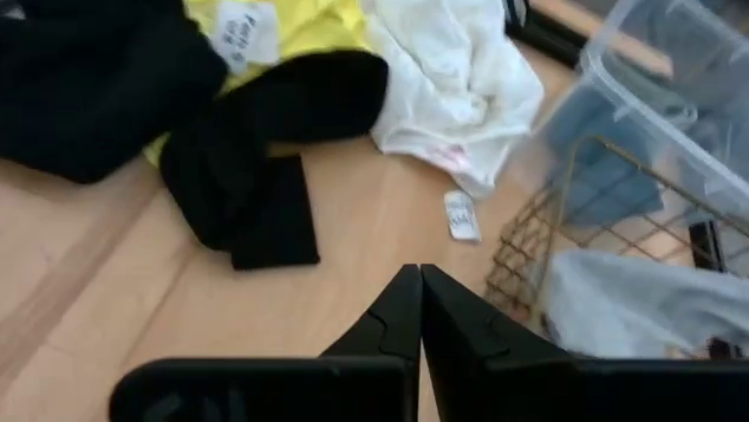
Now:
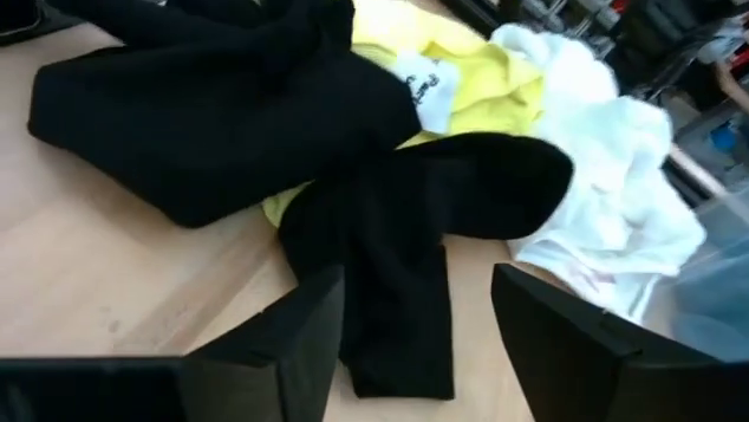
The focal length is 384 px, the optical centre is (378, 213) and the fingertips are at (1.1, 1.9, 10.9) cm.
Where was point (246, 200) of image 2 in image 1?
[125, 153]
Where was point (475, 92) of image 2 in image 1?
[294, 20]
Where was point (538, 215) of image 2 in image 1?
[369, 111]
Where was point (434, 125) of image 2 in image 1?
[265, 58]
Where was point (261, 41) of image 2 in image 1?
[85, 30]
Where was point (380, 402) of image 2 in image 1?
[259, 272]
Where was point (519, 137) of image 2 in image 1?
[332, 53]
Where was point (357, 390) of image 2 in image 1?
[235, 267]
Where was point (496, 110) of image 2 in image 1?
[319, 31]
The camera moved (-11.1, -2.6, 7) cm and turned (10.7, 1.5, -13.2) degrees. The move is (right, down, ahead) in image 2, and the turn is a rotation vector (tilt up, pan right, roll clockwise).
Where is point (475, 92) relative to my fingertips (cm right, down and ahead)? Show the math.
In image 1: (294, 20)
Lens distortion: small
Corrected for the turn = (294, 20) rotated by (-10.7, -1.5, 13.2) degrees = (325, 88)
Shift in x = 325 - 475 = -150 px
Pixels from centre = 325 - 378 = -53 px
Depth = (focal length * move right - pixels from centre * move ahead) / shift = (384 * (-11.1) - (-53) * 7) / (-150) = (-4262.4 - (-371)) / (-150) = -3891.4 / (-150) = 25.9 cm
Right of the camera = (x - centre x) * depth / focal length = (475 - 378) * 25.9 / 384 = 6.5 cm
Down from the camera = (y - centre y) * depth / focal length = (92 - 213) * 25.9 / 384 = -8.2 cm
From the fingertips = (right, down, depth) - fingertips = (6.5, -8.2, 25.9) - (1.1, 1.9, 10.9) = (5.4, -10.1, 15.0) cm
Is that point where the fingertips would close? no
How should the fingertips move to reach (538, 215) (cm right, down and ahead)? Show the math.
In image 1: (369, 111)
Lens distortion: small
Corrected for the turn = (369, 111) rotated by (-10.7, -1.5, 13.2) degrees = (374, 184)
Shift in x = 374 - 538 = -164 px
Pixels from centre = 374 - 378 = -4 px
Depth = (focal length * move right - pixels from centre * move ahead) / shift = (384 * (-11.1) - (-4) * 7) / (-164) = (-4262.4 - (-28)) / (-164) = -4234.4 / (-164) = 25.8 cm
Right of the camera = (x - centre x) * depth / focal length = (538 - 378) * 25.8 / 384 = 10.8 cm
Down from the camera = (y - centre y) * depth / focal length = (215 - 213) * 25.8 / 384 = 0.1 cm
From the fingertips = (right, down, depth) - fingertips = (10.8, 0.1, 25.8) - (1.1, 1.9, 10.9) = (9.7, -1.8, 14.9) cm
Is that point where the fingertips would close? no
